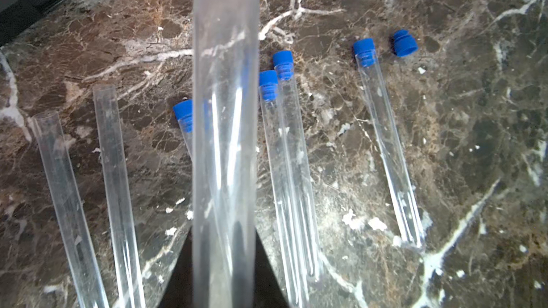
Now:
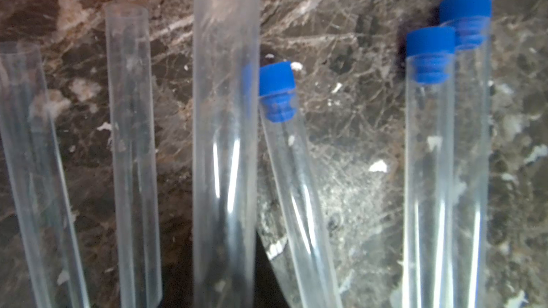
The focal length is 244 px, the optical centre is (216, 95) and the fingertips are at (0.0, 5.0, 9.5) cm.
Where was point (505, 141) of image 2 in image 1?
[324, 124]
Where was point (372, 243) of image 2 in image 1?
[257, 194]
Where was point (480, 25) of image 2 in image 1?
[289, 66]
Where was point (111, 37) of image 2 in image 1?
[96, 101]
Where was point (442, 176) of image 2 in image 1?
[289, 149]
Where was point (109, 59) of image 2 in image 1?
[96, 113]
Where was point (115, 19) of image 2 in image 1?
[98, 91]
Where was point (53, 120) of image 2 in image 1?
[67, 150]
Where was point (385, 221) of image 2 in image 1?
[262, 180]
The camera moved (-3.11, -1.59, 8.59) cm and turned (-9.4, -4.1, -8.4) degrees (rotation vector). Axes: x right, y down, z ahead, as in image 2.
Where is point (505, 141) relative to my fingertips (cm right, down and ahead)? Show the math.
Same point in image 1: (324, 124)
Lens distortion: small
Without the rotation = (324, 124) rotated by (9.4, 4.1, 8.4) degrees = (342, 101)
Disparity in x = 342 - 505 = -163 px
Pixels from centre = 342 - 216 = 126 px
Depth = (focal length * move right - pixels from centre * move ahead) / disparity = (244 * (-3.11) - 126 * 8.59) / (-163) = (-758.84 - 1082.34) / (-163) = -1841.18 / (-163) = 11.3 cm
Right of the camera = (x - centre x) * depth / focal length = (505 - 216) * 11.3 / 244 = 13.4 cm
Down from the camera = (y - centre y) * depth / focal length = (141 - 95) * 11.3 / 244 = 2.1 cm
Offset = (right, down, depth) - fingertips = (13.4, 2.1, 11.3) - (0.0, 5.0, 9.5) = (13.4, -2.9, 1.8) cm
If I closed now, would that point be between the fingertips? no
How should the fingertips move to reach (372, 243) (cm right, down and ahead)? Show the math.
Same point in image 1: (257, 194)
Lens distortion: small
Without the rotation = (257, 194) rotated by (9.4, 4.1, 8.4) degrees = (261, 157)
Disparity in x = 261 - 372 = -111 px
Pixels from centre = 261 - 216 = 45 px
Depth = (focal length * move right - pixels from centre * move ahead) / disparity = (244 * (-3.11) - 45 * 8.59) / (-111) = (-758.84 - 386.55) / (-111) = -1145.39 / (-111) = 10.3 cm
Right of the camera ~ 6.6 cm
Down from the camera ~ 5.8 cm
Offset = (right, down, depth) - fingertips = (6.6, 5.8, 10.3) - (0.0, 5.0, 9.5) = (6.6, 0.8, 0.8) cm
If I closed now, would that point be between the fingertips? no
